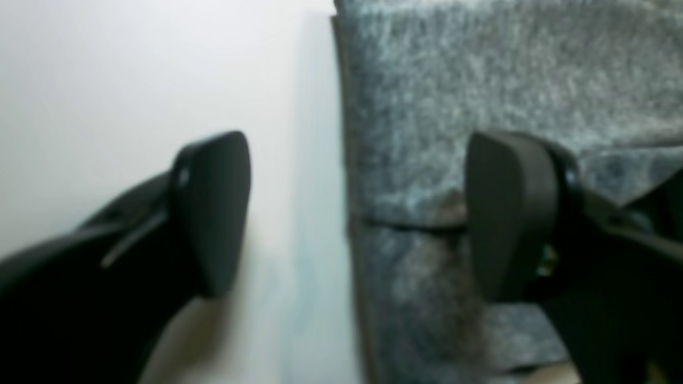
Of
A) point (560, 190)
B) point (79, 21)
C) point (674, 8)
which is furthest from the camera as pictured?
point (674, 8)

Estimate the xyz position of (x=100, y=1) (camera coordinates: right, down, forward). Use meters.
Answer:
(-0.071, -0.056, 0.121)

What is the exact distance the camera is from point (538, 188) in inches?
2.79

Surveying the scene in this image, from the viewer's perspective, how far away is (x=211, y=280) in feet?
0.286

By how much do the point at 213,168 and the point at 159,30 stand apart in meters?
0.065

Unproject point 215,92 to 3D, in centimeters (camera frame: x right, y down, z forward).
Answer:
(-4.0, -3.2, 13.0)

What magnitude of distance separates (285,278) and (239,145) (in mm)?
55

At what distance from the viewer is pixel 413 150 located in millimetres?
133

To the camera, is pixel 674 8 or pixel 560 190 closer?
pixel 560 190

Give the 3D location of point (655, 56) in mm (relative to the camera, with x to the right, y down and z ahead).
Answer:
(138, -59, 167)

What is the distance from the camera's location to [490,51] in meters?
0.144

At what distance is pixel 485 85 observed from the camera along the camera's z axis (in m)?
0.143

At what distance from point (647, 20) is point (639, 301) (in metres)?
0.162

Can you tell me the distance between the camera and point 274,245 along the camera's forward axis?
5.35 inches

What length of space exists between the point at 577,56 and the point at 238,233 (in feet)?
0.488

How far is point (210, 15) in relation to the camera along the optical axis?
0.130m

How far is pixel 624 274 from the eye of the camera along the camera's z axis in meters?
0.064

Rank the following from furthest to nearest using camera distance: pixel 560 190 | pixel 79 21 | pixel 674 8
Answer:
pixel 674 8
pixel 79 21
pixel 560 190

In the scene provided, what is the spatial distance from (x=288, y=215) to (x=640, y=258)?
101 mm

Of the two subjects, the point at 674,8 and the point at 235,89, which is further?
the point at 674,8

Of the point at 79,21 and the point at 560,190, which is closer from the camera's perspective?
the point at 560,190

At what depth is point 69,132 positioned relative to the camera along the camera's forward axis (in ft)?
0.386
